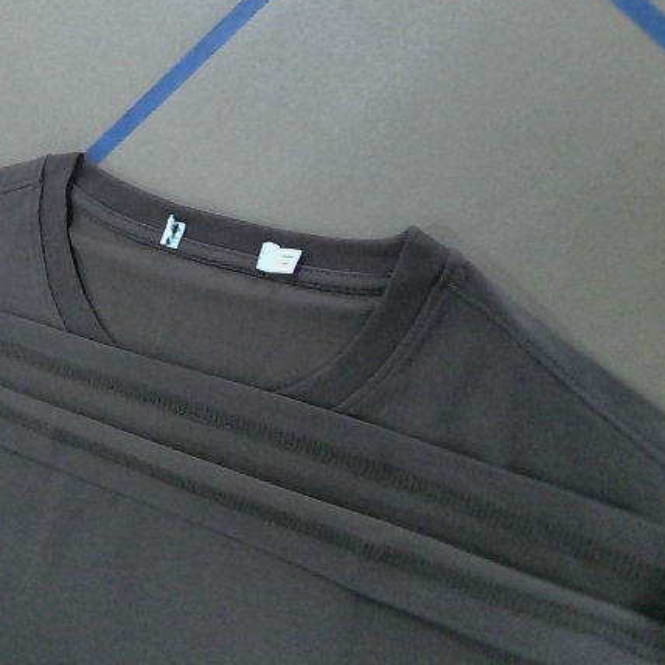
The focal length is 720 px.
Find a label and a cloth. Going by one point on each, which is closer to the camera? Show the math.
Label: pixel (275, 260), depth ≈ 32.6 cm
Cloth: pixel (47, 435), depth ≈ 36.2 cm
Comparison: 32.6 < 36.2
Closer to the camera: label
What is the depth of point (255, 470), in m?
0.32
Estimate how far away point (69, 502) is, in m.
0.35
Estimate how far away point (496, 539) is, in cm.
28.3
